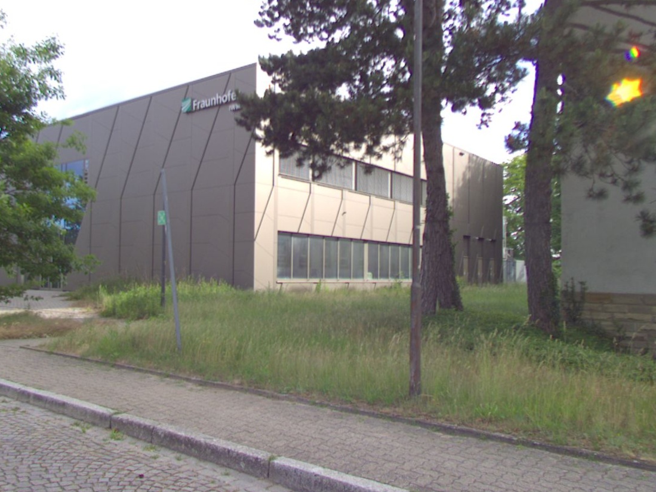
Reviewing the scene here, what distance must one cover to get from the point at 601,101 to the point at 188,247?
2100cm

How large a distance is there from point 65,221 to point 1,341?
361cm

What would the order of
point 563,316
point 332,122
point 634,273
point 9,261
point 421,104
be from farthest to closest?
point 634,273 > point 563,316 > point 9,261 > point 332,122 > point 421,104

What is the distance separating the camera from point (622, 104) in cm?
832

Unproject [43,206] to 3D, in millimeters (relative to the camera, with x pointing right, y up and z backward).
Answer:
(-6321, 847, -12611)

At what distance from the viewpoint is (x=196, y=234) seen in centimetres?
2680

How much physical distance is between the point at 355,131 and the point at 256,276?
14688 millimetres

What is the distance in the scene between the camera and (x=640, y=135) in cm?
795

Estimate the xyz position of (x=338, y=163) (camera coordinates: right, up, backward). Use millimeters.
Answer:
(174, 1599, -11990)

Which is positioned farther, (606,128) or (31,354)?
(31,354)

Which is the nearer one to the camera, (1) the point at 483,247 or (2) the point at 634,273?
(2) the point at 634,273

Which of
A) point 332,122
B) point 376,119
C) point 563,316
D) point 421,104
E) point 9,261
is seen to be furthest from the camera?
point 563,316

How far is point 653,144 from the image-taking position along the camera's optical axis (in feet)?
27.0

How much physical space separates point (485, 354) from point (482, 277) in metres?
38.2

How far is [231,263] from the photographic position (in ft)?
83.1

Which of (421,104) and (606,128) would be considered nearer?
(421,104)

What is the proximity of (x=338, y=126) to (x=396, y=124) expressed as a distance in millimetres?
1067

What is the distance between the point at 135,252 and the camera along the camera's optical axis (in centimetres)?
2910

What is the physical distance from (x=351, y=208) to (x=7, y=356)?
906 inches

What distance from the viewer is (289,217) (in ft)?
88.1

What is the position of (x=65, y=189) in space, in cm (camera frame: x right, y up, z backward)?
(-650, 136, -1409)

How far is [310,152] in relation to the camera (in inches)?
453

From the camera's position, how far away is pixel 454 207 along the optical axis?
1704 cm
